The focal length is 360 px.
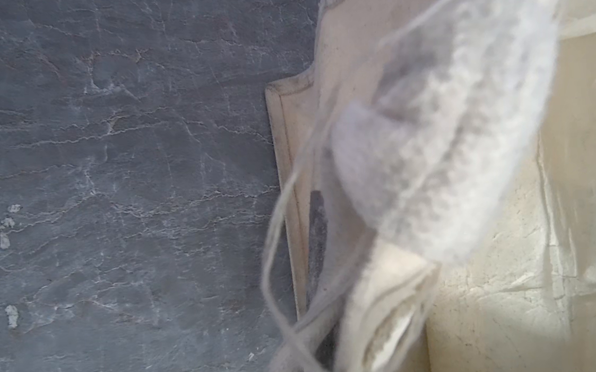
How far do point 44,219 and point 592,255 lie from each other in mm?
376

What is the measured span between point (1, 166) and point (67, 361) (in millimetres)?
134

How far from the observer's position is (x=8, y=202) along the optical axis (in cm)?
26.9

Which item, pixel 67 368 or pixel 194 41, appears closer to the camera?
pixel 67 368

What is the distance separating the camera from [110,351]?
26.2 cm

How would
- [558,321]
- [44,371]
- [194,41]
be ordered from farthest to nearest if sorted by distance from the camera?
[194,41]
[44,371]
[558,321]

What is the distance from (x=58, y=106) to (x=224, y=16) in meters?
0.142

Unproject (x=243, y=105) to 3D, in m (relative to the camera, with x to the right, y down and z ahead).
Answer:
(-0.042, -0.061, 0.312)

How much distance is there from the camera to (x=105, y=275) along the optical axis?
271 mm

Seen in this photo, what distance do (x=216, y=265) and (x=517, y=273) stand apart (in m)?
0.233

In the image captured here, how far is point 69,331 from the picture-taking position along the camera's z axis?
260 millimetres

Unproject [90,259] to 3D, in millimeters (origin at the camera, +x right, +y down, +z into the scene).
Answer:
(-147, 51, 271)

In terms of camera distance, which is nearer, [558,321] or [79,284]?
[558,321]

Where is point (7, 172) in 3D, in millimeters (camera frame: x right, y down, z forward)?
(-199, -7, 272)

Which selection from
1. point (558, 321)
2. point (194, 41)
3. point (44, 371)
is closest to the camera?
point (558, 321)

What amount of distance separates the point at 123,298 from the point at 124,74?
0.158 metres

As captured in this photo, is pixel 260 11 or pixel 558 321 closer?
pixel 558 321

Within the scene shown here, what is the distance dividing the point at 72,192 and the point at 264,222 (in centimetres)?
13.7

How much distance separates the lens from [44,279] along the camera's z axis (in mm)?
264

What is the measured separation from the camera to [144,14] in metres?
0.310

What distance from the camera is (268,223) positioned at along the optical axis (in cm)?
29.8

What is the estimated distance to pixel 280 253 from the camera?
295 mm

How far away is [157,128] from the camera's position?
0.296m
